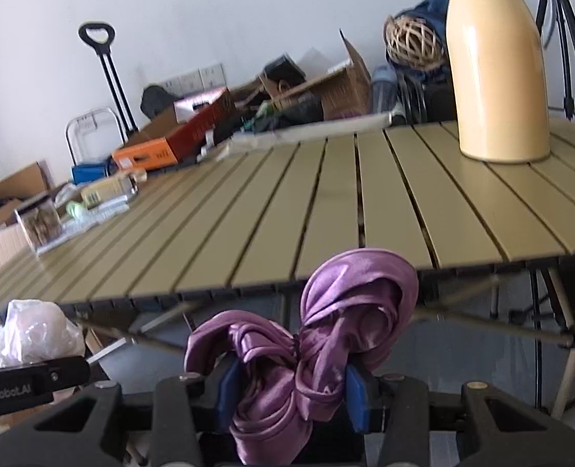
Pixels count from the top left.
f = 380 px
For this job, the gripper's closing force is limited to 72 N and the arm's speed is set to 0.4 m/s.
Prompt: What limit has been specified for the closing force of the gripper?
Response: The closing force of the gripper is limited to 72 N.

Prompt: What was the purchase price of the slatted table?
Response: The photo does not show what the slatted table cost, so its price cannot be determined.

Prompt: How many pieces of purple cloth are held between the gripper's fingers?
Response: There is one piece of purple cloth held between the gripper's fingers.

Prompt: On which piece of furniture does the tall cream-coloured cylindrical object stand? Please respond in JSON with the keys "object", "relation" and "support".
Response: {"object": "tall cream-coloured cylindrical object", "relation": "on", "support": "slatted table"}

Prompt: Figure out whether the knotted purple satin cloth at (332, 326) or the spot at (33, 331) is nearer the camera.
Response: Closer: the knotted purple satin cloth

